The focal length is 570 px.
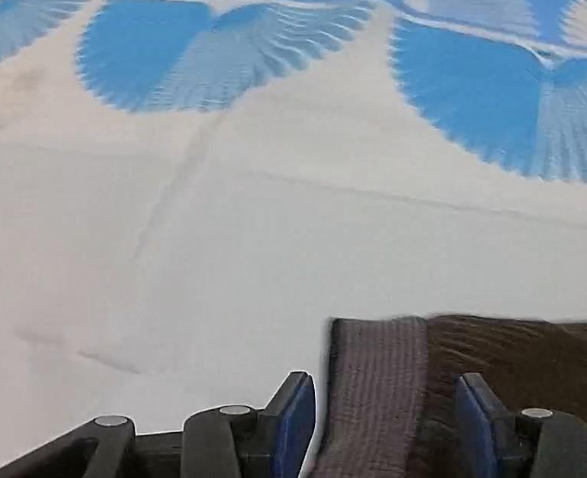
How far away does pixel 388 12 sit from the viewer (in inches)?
19.03

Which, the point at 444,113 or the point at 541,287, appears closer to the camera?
the point at 541,287

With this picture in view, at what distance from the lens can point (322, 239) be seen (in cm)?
35.6

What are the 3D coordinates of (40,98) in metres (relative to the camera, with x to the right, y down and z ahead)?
(-0.232, -0.123, 0.467)

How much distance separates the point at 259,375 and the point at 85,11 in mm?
433

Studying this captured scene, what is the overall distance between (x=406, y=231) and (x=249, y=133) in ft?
0.457

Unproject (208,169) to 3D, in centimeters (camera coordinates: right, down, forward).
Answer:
(-6.1, -4.9, 39.8)

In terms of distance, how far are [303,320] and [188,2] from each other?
355mm

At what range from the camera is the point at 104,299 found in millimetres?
349

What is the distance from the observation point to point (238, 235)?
0.364 metres

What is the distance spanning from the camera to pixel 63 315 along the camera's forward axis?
0.346 m

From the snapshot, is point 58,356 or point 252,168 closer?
point 58,356

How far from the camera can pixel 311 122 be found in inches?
16.27

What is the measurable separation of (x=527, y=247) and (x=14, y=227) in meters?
0.363

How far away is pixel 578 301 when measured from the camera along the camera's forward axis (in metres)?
0.316

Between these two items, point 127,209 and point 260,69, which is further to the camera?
point 260,69

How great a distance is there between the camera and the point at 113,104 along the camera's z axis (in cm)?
44.8

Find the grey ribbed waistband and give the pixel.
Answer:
[376,426]
